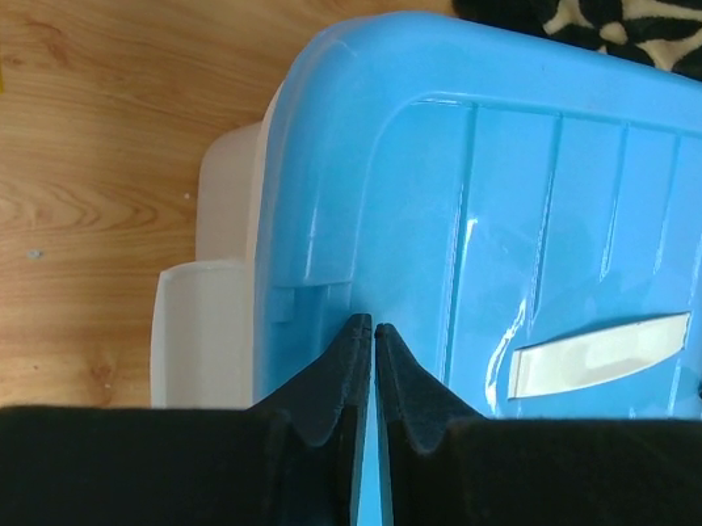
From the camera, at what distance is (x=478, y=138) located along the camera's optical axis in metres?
0.17

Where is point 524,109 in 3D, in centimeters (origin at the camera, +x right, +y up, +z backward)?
(5.9, 5.2, -17.1)

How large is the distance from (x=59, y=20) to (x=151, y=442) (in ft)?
0.95

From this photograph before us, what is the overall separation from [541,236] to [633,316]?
0.08m

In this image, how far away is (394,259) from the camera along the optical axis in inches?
6.39

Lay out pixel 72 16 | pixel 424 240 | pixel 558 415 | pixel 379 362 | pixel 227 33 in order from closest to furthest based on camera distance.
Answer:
pixel 379 362 → pixel 424 240 → pixel 558 415 → pixel 72 16 → pixel 227 33

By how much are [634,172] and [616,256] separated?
0.04 m

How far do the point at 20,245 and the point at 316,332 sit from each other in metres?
0.20

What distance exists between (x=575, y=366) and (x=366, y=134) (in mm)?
143

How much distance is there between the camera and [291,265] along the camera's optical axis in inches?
5.51

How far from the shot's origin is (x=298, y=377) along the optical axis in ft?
0.33

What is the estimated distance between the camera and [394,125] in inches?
6.00

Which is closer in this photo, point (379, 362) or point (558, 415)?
point (379, 362)

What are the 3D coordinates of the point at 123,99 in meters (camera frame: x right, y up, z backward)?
(-0.121, 0.088, -0.277)

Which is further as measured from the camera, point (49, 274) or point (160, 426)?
point (49, 274)

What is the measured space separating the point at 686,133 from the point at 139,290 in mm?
291

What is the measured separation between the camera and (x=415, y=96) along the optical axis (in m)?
0.15

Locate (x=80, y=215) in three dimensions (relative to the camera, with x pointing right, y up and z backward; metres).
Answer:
(-0.144, 0.025, -0.278)

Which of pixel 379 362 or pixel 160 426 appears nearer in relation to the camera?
pixel 160 426

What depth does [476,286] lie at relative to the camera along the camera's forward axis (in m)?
0.18

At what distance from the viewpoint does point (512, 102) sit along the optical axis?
0.546ft

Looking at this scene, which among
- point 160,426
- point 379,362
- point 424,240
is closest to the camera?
point 160,426

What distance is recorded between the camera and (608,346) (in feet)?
0.74
